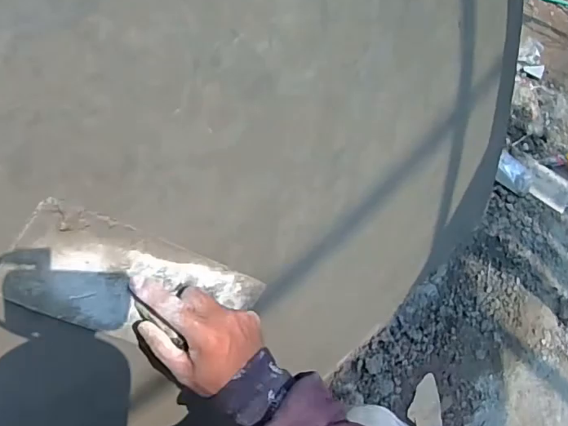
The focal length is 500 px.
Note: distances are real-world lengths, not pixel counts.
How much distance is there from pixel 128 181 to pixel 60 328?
0.464ft

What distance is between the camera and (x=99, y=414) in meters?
0.489

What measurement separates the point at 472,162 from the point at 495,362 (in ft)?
1.206

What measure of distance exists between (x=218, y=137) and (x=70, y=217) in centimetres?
13.3

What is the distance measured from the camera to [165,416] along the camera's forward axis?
0.587m

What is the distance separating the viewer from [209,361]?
38.9cm

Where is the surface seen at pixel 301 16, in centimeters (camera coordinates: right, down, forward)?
(2.3, -15.4, 38.4)

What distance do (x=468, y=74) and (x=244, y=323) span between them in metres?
0.497

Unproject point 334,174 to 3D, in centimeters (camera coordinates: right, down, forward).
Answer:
(5.6, -4.0, 54.2)

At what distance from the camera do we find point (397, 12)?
0.482 metres

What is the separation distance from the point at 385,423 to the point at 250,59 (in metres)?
0.527

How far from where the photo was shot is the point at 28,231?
0.302m

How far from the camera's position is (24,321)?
1.130 ft

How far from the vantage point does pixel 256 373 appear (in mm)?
402

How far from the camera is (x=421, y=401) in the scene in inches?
34.56

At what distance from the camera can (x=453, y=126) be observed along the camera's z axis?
0.730m

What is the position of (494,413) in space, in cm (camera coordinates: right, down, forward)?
(43.0, 34.6, 84.2)

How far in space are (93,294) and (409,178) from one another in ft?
1.571
